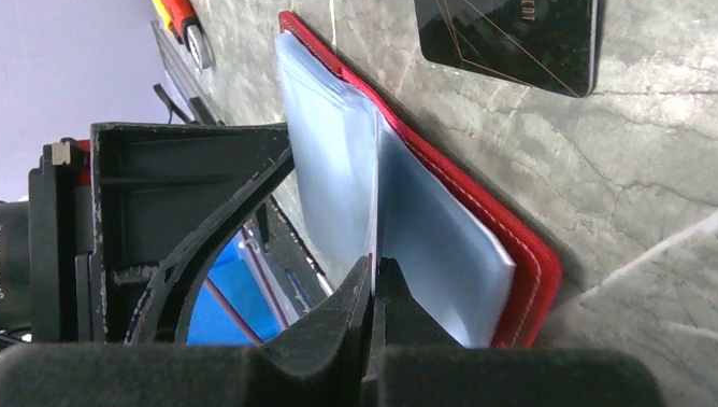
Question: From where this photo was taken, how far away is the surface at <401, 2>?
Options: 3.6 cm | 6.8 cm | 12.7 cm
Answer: 12.7 cm

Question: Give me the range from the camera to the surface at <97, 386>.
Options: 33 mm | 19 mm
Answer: 33 mm

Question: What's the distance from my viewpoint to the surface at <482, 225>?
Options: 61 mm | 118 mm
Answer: 118 mm

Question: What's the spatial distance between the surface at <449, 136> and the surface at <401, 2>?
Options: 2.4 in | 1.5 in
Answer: 1.5 in

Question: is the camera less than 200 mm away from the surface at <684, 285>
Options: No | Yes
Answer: Yes

